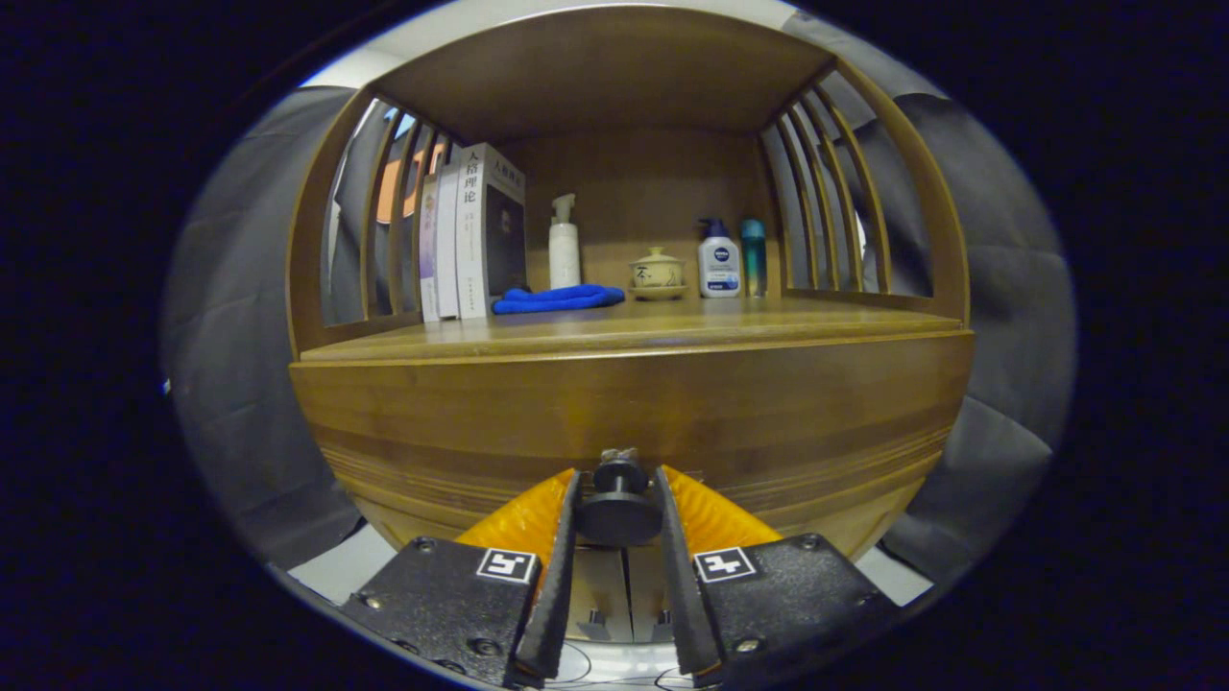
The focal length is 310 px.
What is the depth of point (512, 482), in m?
0.147
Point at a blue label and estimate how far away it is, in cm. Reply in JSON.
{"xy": [721, 256], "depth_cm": 40.6}
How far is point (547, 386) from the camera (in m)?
0.133
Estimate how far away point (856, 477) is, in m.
0.138
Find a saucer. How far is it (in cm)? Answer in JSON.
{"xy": [659, 295], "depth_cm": 39.2}
